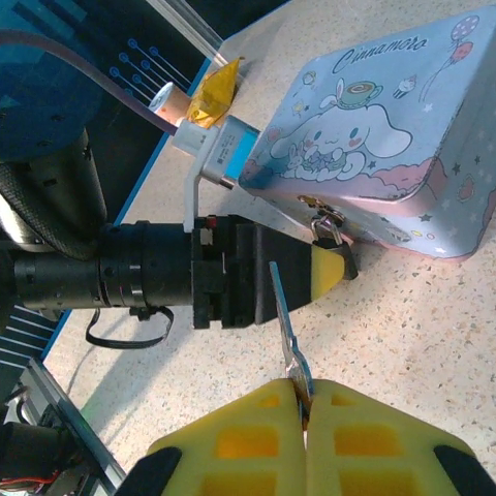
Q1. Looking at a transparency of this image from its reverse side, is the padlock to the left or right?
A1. left

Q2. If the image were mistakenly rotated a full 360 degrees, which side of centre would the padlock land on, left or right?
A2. right

